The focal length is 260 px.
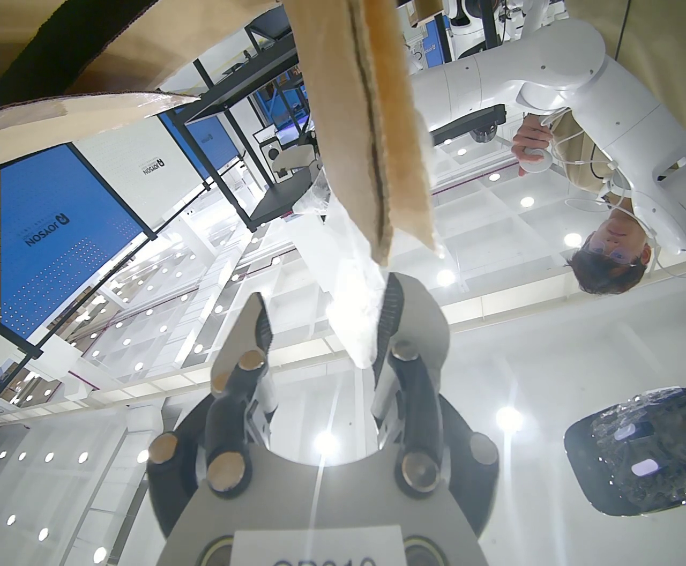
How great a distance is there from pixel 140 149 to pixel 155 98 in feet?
10.488

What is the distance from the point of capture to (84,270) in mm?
1901

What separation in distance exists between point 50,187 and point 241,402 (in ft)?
9.161

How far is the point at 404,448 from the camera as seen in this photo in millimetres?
61

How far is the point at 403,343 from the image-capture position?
3.40 inches

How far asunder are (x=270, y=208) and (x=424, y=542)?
89.9 cm

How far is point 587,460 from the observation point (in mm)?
373

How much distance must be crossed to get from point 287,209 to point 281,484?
0.819m

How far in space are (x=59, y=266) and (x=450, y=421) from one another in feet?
8.598

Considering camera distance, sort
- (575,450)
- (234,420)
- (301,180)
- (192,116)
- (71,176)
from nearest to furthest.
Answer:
1. (234,420)
2. (575,450)
3. (192,116)
4. (301,180)
5. (71,176)

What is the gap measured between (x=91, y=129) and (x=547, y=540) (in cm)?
357.0

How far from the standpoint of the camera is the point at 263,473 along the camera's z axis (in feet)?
0.191

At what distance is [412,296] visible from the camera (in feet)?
0.337

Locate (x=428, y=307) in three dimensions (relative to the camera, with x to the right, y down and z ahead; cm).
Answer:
(3.6, 0.9, 9.9)

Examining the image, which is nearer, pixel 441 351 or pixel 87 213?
pixel 441 351

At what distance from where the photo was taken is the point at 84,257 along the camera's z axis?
191.2 centimetres

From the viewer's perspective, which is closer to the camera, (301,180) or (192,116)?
(192,116)

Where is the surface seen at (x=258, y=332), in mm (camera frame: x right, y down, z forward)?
(-29, 18, 100)

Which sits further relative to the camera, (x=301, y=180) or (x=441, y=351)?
(x=301, y=180)

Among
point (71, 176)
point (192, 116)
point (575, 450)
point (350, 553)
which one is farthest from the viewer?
point (71, 176)

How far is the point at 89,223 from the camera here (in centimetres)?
198.3

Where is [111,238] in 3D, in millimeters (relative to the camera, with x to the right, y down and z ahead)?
(-1885, -405, 2123)

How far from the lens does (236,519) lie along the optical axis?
0.051 m
